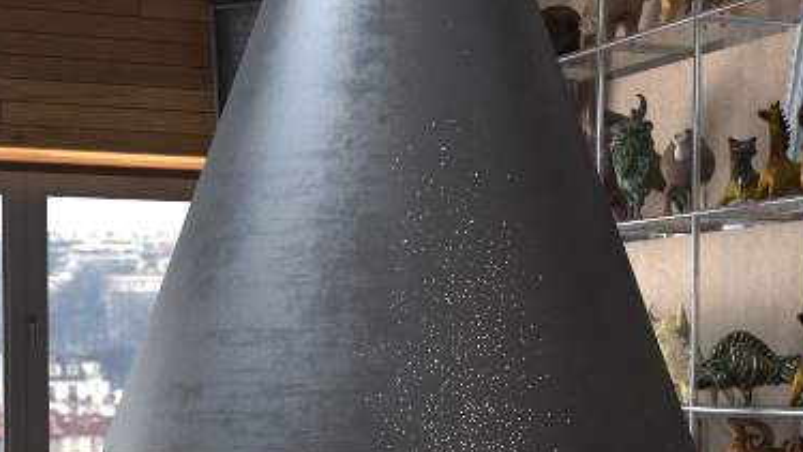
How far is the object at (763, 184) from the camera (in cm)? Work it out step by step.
Opposite edges: (722, 191), (802, 191)
Real span: about 23.2 cm
Span in the image = 802 - 722 = 80 px
Focal length: about 1900 px
Depth = focal length * real span / span in the image = 1900 * 23.2 / 80 = 551.0 cm
